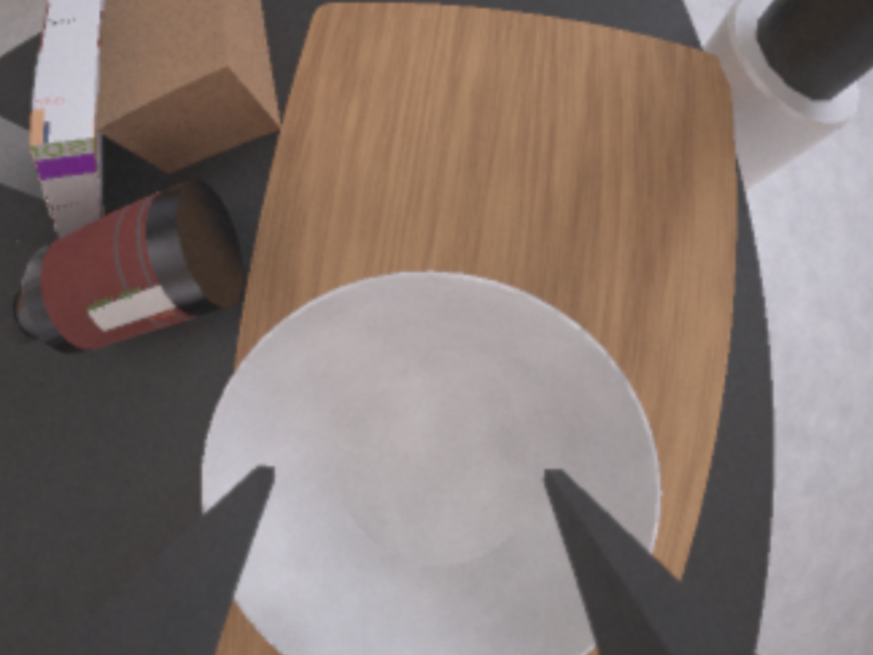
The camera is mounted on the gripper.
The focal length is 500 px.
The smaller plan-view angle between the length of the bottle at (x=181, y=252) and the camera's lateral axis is 13°.
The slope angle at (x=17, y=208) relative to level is 90°.
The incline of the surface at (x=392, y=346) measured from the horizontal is 56°.
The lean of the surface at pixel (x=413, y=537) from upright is 90°.
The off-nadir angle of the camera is 5°.
